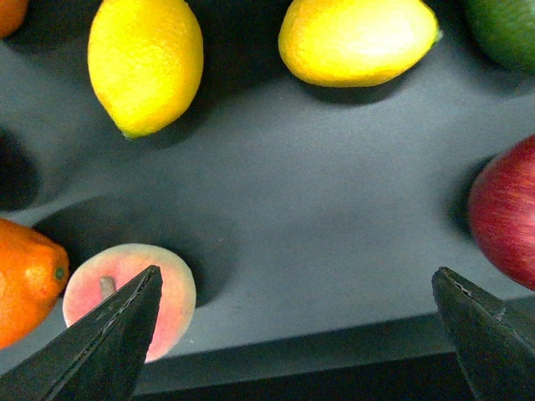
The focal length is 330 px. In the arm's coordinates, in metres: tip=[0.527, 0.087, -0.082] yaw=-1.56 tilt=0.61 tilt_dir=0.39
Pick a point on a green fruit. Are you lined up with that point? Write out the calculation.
Green fruit: at (501, 28)
Where the gripper would land if lowered straight down: (323, 245)
Gap right in the image: about 0.086 m
Gap up in the image: about 0.111 m
Image right, in the arm's axes = (cos(yaw), sin(yaw)) = (cos(-1.56), sin(-1.56)) = (0.011, -1.000)
Image up, in the arm's axes = (-sin(yaw), cos(yaw)) = (1.000, 0.011)
Move = gap right * image right + gap up * image up = 0.086 * (0.011, -1.000) + 0.111 * (1.000, 0.011) = (0.112, -0.085) m
Target = tip + move = (0.527, 0.087) + (0.112, -0.085) = (0.639, 0.002) m
Distance to move = sqrt(0.112^2 + (-0.085)^2) = 0.141 m
Lined up (within 0.02 m)? 0.141 >= 0.02, so no
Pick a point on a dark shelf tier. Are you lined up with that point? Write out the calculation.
Dark shelf tier: at (318, 210)
Where the gripper would land if lowered straight down: (323, 245)
Gap right in the image: about -0.005 m
Gap up in the image: about 0.024 m
Image right, in the arm's axes = (cos(yaw), sin(yaw)) = (cos(-1.56), sin(-1.56)) = (0.011, -1.000)
Image up, in the arm's axes = (-sin(yaw), cos(yaw)) = (1.000, 0.011)
Move = gap right * image right + gap up * image up = -0.005 * (0.011, -1.000) + 0.024 * (1.000, 0.011) = (0.024, 0.005) m
Target = tip + move = (0.527, 0.087) + (0.024, 0.005) = (0.551, 0.092) m
Distance to move = sqrt(0.024^2 + 0.005^2) = 0.025 m
Lined up (within 0.02 m)? 0.025 >= 0.02, so no
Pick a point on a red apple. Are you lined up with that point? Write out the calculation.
Red apple: at (506, 213)
Where the gripper would land if lowered straight down: (323, 245)
Gap right in the image: about 0.084 m
Gap up in the image: about 0.022 m
Image right, in the arm's axes = (cos(yaw), sin(yaw)) = (cos(-1.56), sin(-1.56)) = (0.011, -1.000)
Image up, in the arm's axes = (-sin(yaw), cos(yaw)) = (1.000, 0.011)
Move = gap right * image right + gap up * image up = 0.084 * (0.011, -1.000) + 0.022 * (1.000, 0.011) = (0.023, -0.084) m
Target = tip + move = (0.527, 0.087) + (0.023, -0.084) = (0.550, 0.003) m
Distance to move = sqrt(0.023^2 + (-0.084)^2) = 0.087 m
Lined up (within 0.02 m)? 0.087 >= 0.02, so no
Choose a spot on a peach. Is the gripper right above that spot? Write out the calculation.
Peach: at (170, 299)
Where the gripper would land if lowered straight down: (323, 245)
Gap right in the image: about -0.092 m
Gap up in the image: about -0.035 m
Image right, in the arm's axes = (cos(yaw), sin(yaw)) = (cos(-1.56), sin(-1.56)) = (0.011, -1.000)
Image up, in the arm's axes = (-sin(yaw), cos(yaw)) = (1.000, 0.011)
Move = gap right * image right + gap up * image up = -0.092 * (0.011, -1.000) + (-0.035) * (1.000, 0.011) = (-0.036, 0.092) m
Target = tip + move = (0.527, 0.087) + (-0.036, 0.092) = (0.491, 0.179) m
Distance to move = sqrt((-0.036)^2 + 0.092^2) = 0.099 m
Lined up (within 0.02 m)? 0.099 >= 0.02, so no
